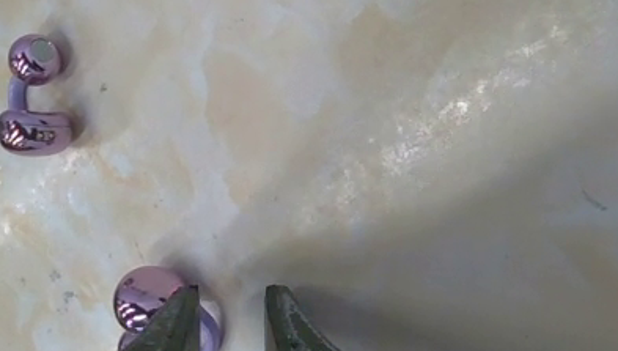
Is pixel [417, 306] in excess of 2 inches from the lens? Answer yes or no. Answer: yes
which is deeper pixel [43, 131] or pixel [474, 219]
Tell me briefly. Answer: Pixel [43, 131] is further.
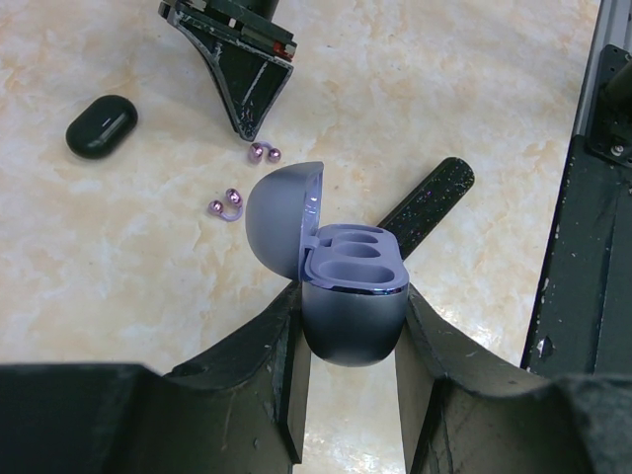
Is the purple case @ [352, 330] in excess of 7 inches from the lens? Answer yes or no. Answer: no
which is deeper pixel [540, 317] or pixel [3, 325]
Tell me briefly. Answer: Pixel [540, 317] is further.
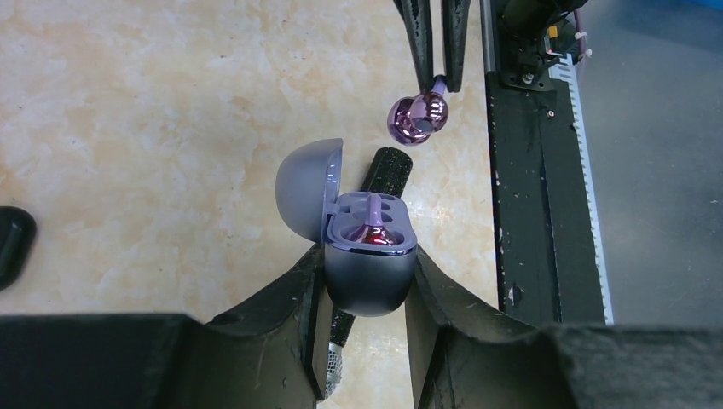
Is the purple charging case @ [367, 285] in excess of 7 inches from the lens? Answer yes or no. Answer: no
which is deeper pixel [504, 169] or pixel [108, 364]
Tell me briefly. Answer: Pixel [504, 169] is further.
